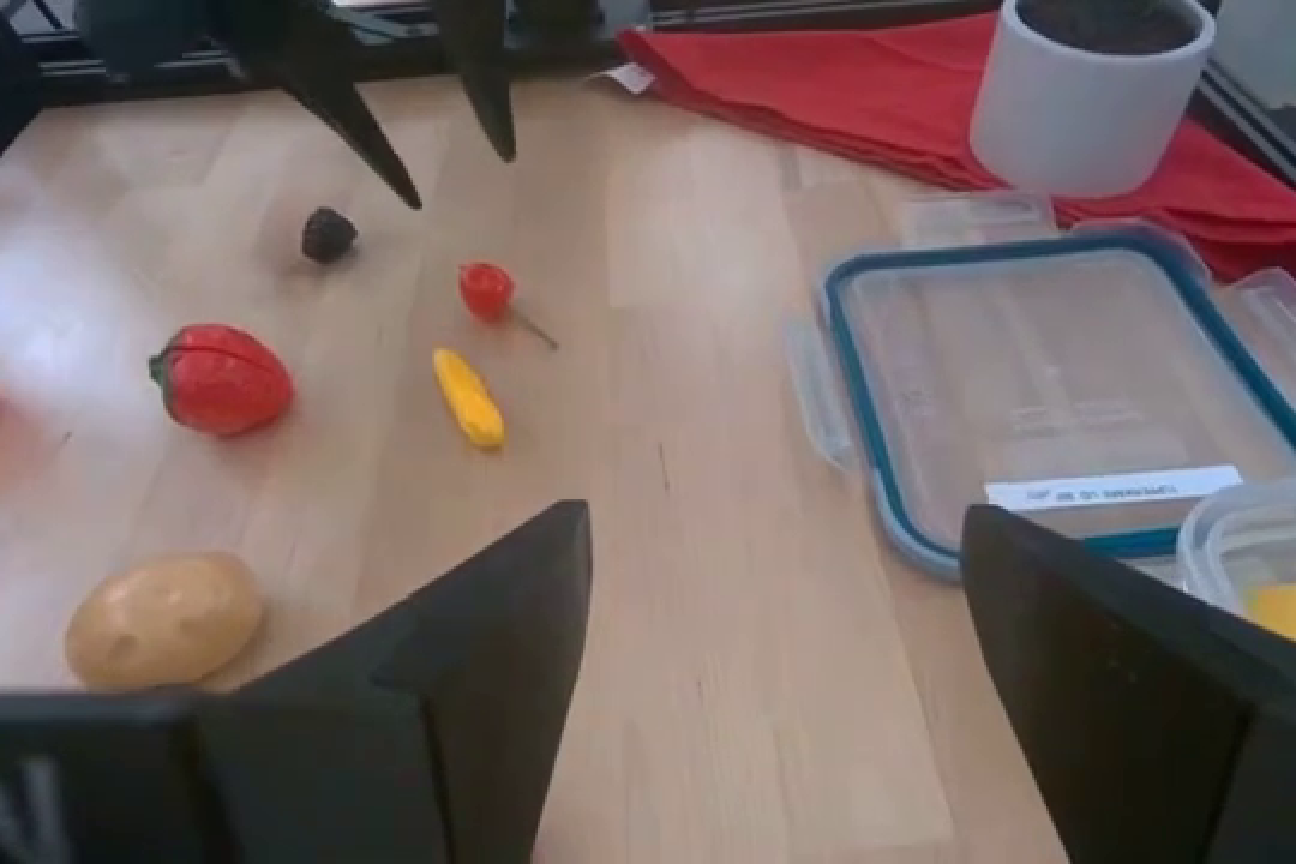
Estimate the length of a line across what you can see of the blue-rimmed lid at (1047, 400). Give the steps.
Physical span ≈ 16.9 cm
Edge pixels: (858, 421), (1269, 377)
Apparent span = √((1269 − 858)² + (421 − 377)²) = 413 px
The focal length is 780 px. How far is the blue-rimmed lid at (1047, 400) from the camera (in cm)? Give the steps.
Depth = focal length × physical span / apparent span = 780 × 16.9 / 413 = 31.9 cm
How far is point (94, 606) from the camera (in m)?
0.242
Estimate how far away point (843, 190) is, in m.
0.421
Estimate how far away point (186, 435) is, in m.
0.330
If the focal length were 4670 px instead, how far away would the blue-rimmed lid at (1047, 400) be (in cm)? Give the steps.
Depth = focal length × physical span / apparent span = 4670 × 16.9 / 413 = 191.1 cm
